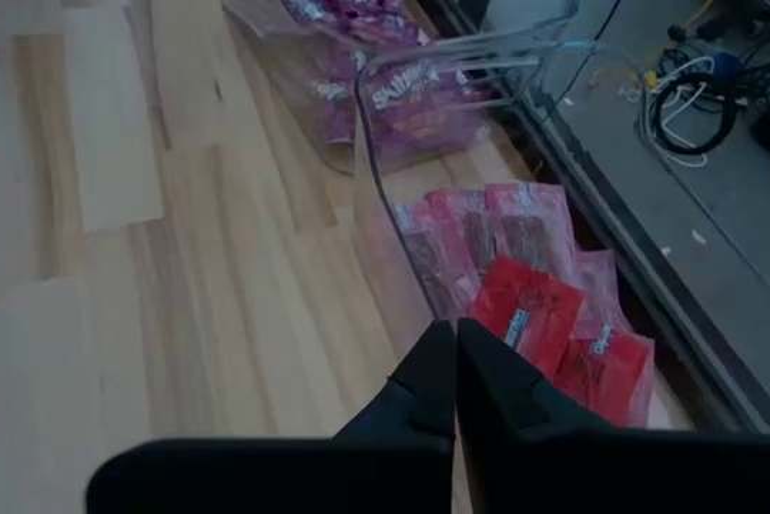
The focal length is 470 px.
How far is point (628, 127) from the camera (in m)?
1.79
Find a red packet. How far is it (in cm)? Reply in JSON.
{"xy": [608, 363], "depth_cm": 24.6}
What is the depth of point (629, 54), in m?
2.07
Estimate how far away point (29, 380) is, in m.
0.21
